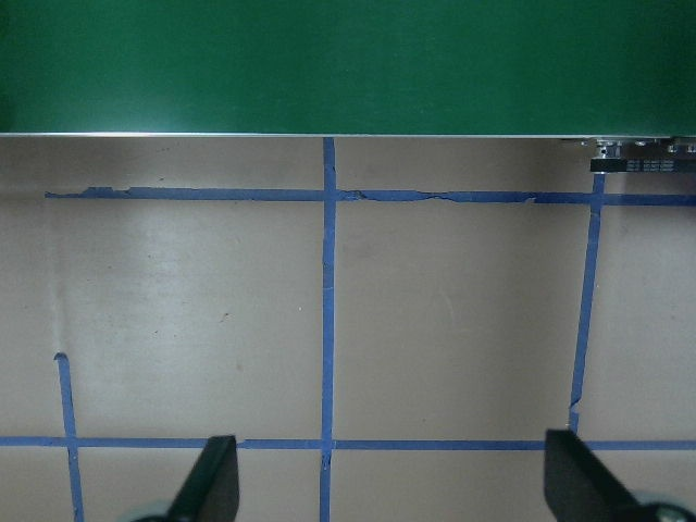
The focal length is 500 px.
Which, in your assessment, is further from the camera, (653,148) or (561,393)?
(561,393)

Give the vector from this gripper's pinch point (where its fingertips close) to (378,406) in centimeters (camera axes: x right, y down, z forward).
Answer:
(1.2, 8.0, 31.5)

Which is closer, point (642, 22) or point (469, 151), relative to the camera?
point (642, 22)

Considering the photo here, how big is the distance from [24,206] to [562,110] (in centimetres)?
44.8

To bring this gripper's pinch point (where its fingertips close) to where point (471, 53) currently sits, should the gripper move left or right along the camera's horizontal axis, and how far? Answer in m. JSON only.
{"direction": "right", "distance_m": 0.071}

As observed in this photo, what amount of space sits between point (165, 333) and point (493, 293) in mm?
300

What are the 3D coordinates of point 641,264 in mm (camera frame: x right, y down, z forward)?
(258, 6, 452)

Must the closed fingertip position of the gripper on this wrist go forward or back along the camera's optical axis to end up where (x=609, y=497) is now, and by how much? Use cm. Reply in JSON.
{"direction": "back", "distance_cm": 4.9}

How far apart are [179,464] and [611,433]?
417mm

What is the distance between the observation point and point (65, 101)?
0.354m

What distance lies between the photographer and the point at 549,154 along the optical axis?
0.433 m

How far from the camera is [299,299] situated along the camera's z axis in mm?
455

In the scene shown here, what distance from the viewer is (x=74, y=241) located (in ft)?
1.455

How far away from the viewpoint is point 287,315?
458mm

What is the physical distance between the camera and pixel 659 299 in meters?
0.458

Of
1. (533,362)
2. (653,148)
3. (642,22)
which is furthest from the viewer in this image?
(533,362)

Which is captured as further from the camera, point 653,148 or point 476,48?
point 653,148

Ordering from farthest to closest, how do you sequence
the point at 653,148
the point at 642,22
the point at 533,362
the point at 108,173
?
the point at 533,362 → the point at 108,173 → the point at 653,148 → the point at 642,22

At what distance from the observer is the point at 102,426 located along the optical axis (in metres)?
0.476

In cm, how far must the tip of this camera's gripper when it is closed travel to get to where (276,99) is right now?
26.8

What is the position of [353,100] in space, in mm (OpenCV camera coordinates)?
(0, -111, 355)

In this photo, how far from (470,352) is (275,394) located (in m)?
0.186

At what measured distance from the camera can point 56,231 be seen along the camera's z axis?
1.448 feet

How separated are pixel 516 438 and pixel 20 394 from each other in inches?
18.56

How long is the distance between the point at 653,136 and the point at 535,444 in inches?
11.67

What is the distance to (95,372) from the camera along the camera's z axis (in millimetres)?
466

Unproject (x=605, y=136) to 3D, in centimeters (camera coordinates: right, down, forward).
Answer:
(18.1, -8.7, 36.1)
